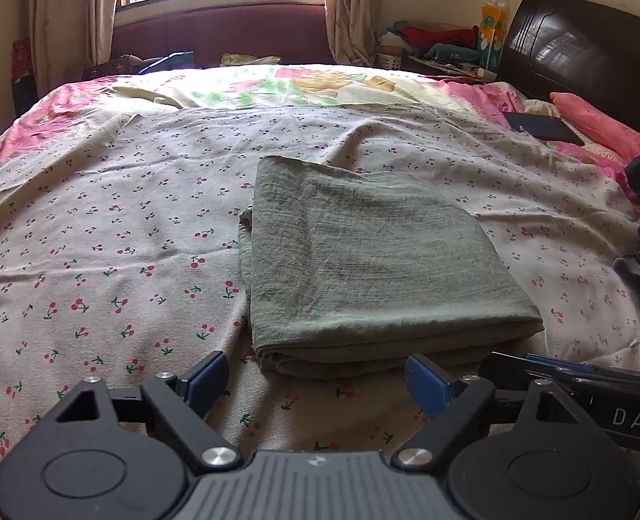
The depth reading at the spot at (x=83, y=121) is 55.1 centimetres.
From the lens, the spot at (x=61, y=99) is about 76.9 centimetres away.
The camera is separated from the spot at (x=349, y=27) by 168.4 centimetres.
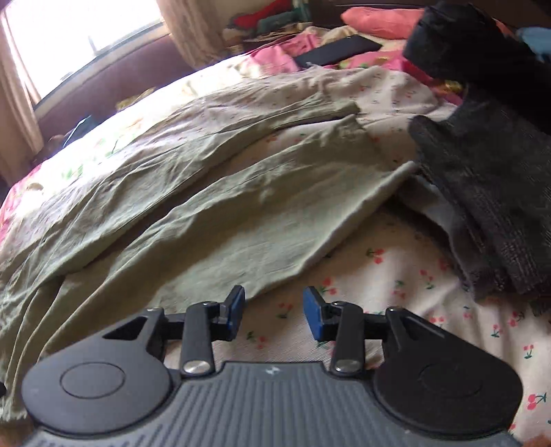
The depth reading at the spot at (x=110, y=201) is 33.6 centimetres.
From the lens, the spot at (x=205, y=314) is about 8.7 centimetres away.
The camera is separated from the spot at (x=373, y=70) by 36.3 centimetres.
